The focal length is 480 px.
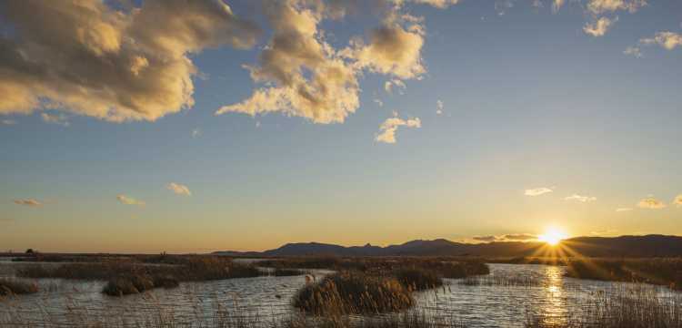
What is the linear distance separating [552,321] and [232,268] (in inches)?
1155

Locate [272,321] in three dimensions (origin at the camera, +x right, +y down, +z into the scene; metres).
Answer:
(-2.36, 5.38, 16.38)

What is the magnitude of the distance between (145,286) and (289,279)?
1268 cm

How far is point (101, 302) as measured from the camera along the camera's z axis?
21.2 metres

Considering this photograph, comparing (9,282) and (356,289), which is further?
(9,282)

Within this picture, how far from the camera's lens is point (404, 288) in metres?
22.5

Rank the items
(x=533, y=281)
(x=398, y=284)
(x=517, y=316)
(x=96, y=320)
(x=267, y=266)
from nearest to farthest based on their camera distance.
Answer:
(x=96, y=320), (x=517, y=316), (x=398, y=284), (x=533, y=281), (x=267, y=266)

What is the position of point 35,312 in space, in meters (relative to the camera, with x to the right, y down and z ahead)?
(-11.88, 5.73, 18.52)

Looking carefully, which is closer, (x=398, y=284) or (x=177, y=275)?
(x=398, y=284)

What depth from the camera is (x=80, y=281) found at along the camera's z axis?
105 ft

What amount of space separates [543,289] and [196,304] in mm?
20678

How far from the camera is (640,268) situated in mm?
38875

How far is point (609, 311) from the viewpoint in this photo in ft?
48.0

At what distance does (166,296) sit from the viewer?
23750 millimetres

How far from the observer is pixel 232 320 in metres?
16.6

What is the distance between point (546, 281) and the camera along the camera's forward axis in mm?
36219

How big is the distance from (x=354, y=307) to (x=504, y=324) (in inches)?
209

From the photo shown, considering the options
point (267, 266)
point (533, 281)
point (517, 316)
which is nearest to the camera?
point (517, 316)

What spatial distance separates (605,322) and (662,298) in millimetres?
10967

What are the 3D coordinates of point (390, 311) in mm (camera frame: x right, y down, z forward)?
(1873, 5550, 18031)

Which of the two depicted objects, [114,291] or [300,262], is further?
[300,262]

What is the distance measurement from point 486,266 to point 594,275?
13.6 meters

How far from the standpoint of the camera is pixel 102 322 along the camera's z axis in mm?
14531
